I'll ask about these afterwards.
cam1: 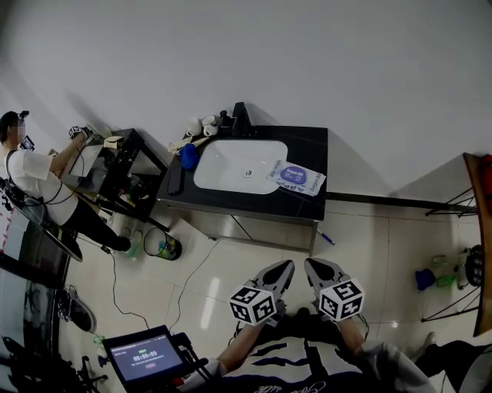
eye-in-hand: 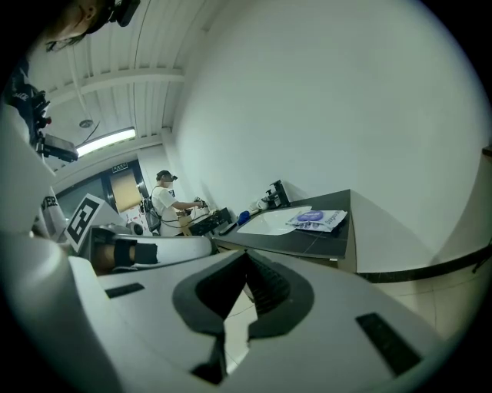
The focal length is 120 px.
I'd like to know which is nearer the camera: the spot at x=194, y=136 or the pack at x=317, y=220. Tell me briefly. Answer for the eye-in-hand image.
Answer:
I'd say the pack at x=317, y=220.
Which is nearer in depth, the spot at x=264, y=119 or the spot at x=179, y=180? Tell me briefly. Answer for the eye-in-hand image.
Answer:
The spot at x=264, y=119, by the look of it.
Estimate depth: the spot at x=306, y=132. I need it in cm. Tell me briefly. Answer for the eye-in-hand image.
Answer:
Its depth is about 55.4 centimetres.
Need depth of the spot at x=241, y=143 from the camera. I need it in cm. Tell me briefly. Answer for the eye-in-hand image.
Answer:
Roughly 92.4 centimetres from the viewpoint.
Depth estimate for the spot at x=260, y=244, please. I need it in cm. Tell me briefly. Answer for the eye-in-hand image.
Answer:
I'd estimate 44.4 centimetres.
